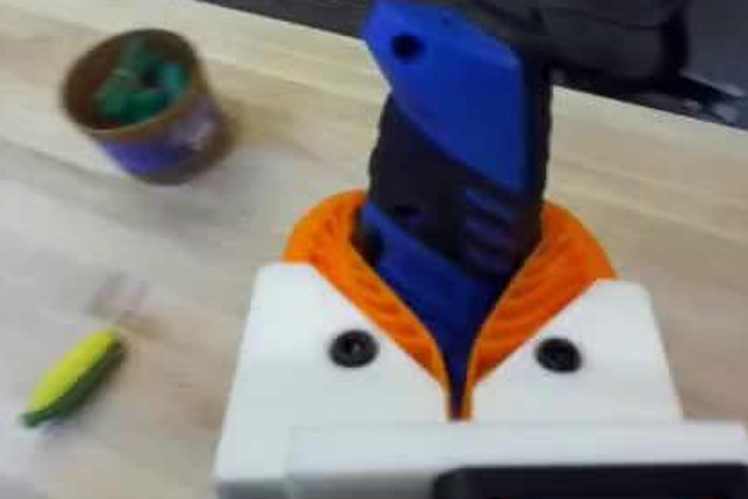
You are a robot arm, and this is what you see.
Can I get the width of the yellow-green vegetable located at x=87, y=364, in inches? 1.5 in
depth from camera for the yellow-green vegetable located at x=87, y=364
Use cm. 54.8 cm
